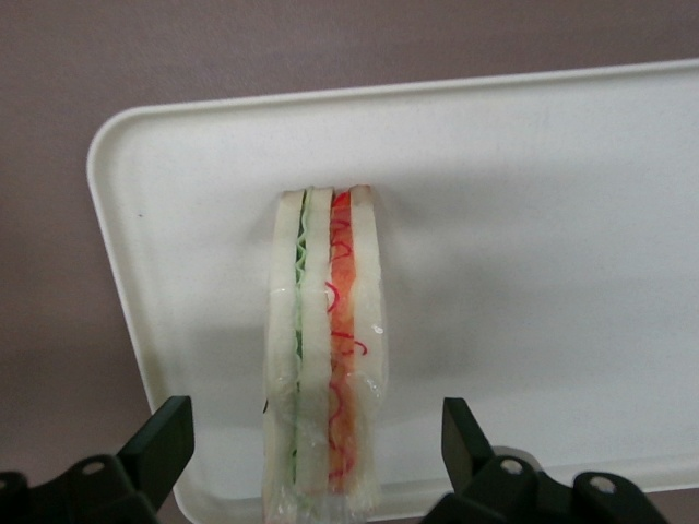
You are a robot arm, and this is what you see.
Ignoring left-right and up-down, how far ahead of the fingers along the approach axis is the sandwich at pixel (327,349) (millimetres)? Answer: 16
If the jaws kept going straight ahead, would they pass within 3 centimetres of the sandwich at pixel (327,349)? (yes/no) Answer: yes
